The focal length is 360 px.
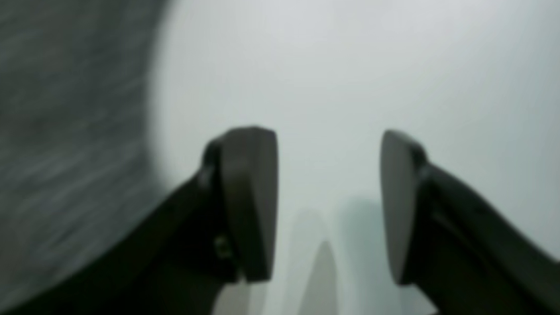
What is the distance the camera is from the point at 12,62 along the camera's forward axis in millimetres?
162

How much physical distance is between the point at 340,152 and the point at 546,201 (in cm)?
11.9

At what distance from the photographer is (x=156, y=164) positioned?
157mm

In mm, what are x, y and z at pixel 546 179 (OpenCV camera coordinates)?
(146, 12, 182)

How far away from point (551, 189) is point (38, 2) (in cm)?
26.0

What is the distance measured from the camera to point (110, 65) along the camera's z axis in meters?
0.17

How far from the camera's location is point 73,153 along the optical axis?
0.15 m

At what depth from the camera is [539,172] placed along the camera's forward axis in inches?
7.14

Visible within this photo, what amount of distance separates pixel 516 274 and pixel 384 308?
12.1 cm

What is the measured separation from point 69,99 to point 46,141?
19 mm

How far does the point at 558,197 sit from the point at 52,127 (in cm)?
24.7

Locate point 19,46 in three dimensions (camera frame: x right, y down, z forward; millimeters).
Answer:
(-103, -44, 163)

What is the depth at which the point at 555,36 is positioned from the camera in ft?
0.63

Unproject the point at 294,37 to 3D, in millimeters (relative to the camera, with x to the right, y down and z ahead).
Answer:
(8, -56, 174)

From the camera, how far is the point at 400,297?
6.45 inches

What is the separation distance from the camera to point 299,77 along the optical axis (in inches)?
6.81

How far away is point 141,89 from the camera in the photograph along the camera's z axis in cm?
16.4
